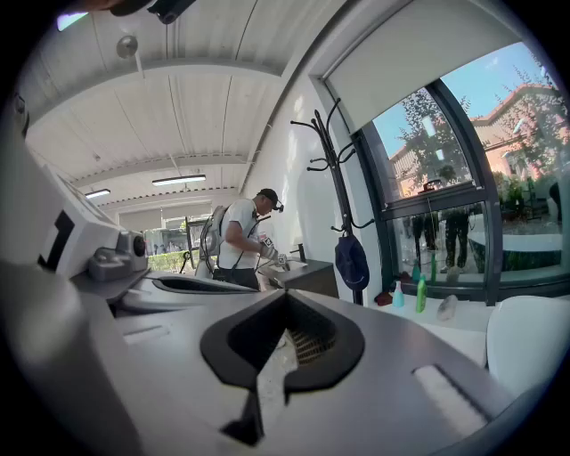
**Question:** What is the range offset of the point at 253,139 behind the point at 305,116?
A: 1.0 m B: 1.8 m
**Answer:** A: 1.0 m

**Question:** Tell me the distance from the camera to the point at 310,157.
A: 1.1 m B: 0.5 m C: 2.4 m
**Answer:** A: 1.1 m

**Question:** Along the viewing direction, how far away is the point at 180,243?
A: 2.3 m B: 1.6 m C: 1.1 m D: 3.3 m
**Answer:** D: 3.3 m

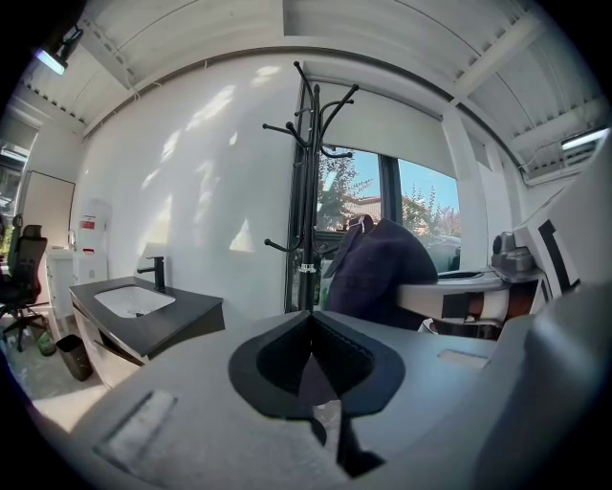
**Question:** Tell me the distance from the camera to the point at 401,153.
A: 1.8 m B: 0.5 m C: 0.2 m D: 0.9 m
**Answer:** D: 0.9 m

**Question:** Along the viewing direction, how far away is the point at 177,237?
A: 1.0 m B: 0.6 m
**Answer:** B: 0.6 m

